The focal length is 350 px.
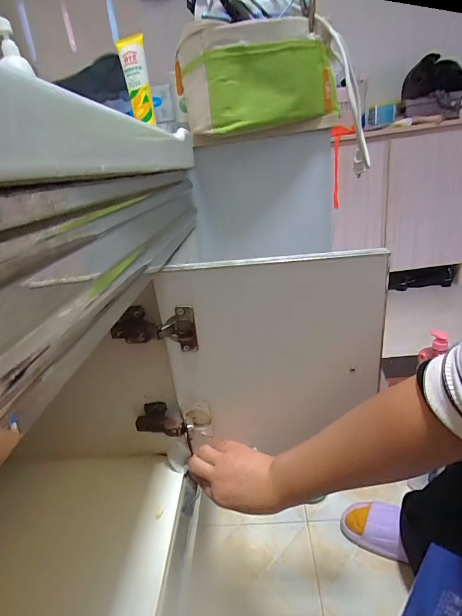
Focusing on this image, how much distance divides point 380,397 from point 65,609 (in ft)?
1.389

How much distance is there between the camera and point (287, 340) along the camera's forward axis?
444 millimetres

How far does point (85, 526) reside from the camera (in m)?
0.460

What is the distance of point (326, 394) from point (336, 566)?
0.445 metres

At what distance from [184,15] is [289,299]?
61.0cm

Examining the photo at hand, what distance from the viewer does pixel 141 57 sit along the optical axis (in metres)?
0.578

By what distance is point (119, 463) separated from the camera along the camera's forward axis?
508 millimetres

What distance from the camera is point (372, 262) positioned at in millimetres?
361

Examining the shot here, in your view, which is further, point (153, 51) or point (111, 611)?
point (153, 51)

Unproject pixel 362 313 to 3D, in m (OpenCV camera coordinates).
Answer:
(0.154, 0.007, 0.413)

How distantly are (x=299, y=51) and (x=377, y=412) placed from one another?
0.499m

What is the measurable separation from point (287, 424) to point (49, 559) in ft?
1.103

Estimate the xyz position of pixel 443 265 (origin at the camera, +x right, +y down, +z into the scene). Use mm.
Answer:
(1084, -215, 1787)

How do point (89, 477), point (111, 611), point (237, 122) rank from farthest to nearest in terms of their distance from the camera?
point (237, 122) → point (89, 477) → point (111, 611)

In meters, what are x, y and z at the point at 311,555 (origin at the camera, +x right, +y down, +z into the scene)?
(0.159, 0.492, 0.697)

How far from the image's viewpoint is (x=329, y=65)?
57.7cm

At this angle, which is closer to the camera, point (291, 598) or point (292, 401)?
point (292, 401)

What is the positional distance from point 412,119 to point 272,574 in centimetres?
184.3

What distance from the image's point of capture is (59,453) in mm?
515

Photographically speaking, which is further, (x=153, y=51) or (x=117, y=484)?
(x=153, y=51)

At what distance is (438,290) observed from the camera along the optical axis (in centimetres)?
181.1

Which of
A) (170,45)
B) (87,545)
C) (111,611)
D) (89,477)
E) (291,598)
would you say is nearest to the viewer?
(111,611)

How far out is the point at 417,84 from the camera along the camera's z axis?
168.2 cm
